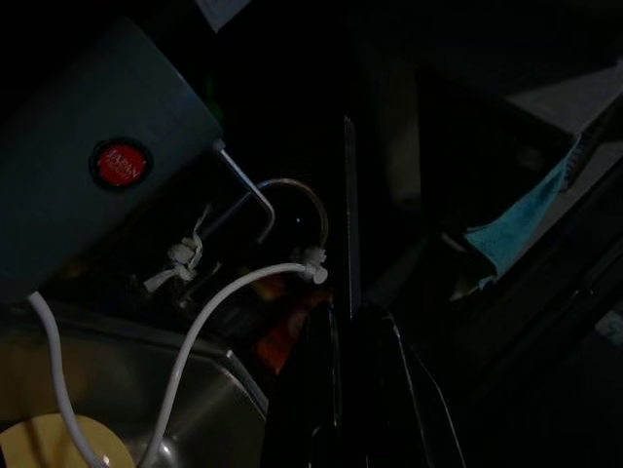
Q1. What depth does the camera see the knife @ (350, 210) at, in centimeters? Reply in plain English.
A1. 11.9 cm from the camera.

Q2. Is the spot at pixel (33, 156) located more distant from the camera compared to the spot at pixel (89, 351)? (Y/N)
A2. N

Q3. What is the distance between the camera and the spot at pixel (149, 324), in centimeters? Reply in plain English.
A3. I'd say 56.1 cm.

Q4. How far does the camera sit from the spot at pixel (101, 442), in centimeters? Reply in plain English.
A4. That's 50.3 cm.

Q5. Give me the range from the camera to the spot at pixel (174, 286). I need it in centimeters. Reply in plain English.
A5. Estimated at 55.0 cm.

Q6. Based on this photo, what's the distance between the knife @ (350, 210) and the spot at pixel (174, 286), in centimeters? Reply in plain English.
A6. Just about 48.6 cm.

